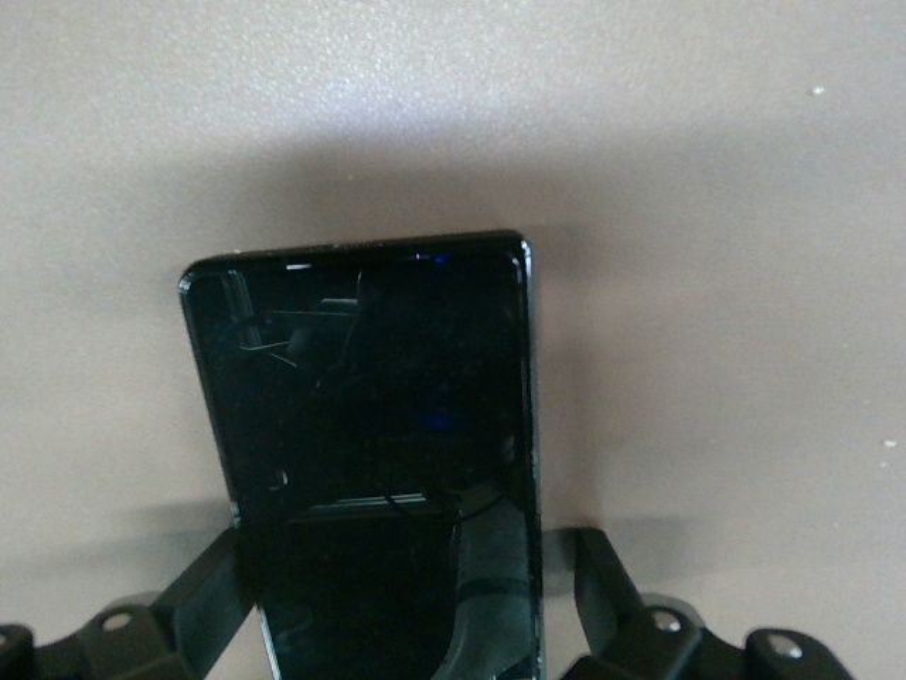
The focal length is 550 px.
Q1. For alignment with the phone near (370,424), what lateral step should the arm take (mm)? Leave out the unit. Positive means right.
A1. -8

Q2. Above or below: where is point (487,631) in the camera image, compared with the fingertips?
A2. below

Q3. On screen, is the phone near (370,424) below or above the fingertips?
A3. above

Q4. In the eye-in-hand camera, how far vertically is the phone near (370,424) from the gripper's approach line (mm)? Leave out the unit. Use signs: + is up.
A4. +47

